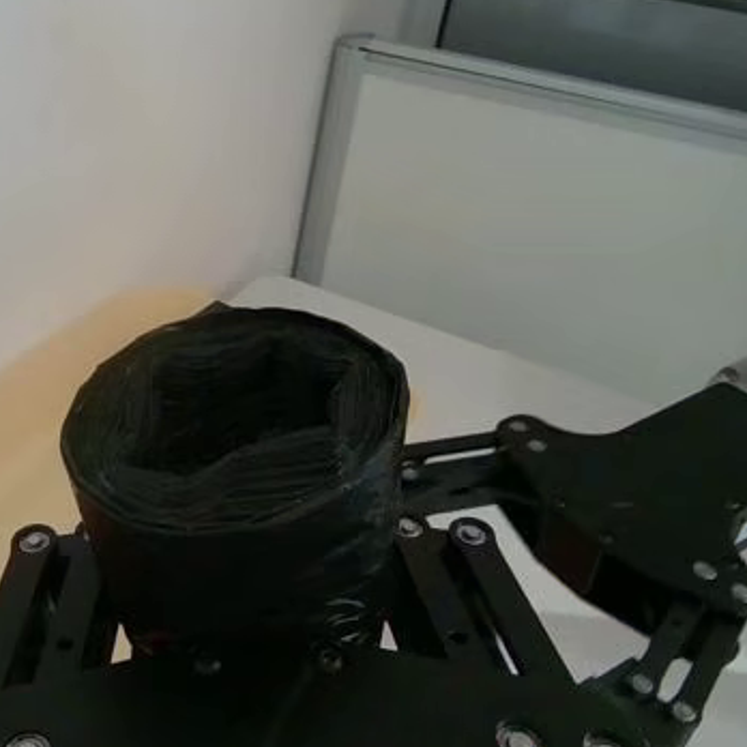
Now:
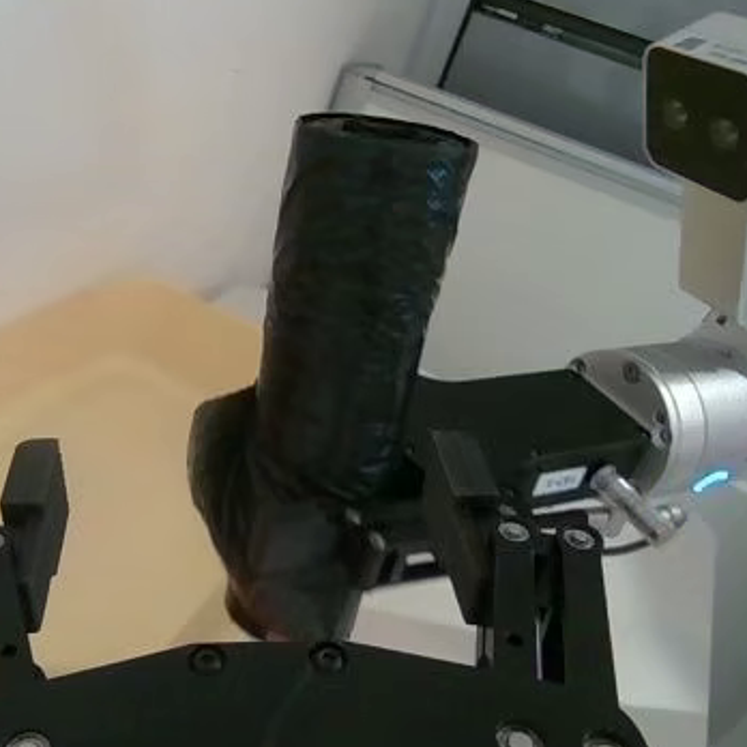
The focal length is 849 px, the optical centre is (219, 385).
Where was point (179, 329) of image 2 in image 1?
hidden
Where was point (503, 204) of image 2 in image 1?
[518, 157]
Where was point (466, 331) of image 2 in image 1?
[498, 290]
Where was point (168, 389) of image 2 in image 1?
hidden
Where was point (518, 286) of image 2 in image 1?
[545, 237]
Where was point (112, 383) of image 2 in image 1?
hidden
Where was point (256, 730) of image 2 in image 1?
on the gripper
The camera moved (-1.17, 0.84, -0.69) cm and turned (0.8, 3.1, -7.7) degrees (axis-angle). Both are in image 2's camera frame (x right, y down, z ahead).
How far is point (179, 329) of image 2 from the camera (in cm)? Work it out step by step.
Match in image 1: hidden, so can't triangulate
Depth by eye ≈ 74.9 cm
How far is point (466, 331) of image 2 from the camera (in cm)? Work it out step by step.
Match in image 1: (498, 290)
Lens distortion: small
Without the rotation = (498, 290) rotated by (-0.8, -3.1, 7.7) degrees = (457, 338)
Shift in x = 457 - 466 = -9 px, too small to triangulate
Depth by eye ≈ 97.5 cm
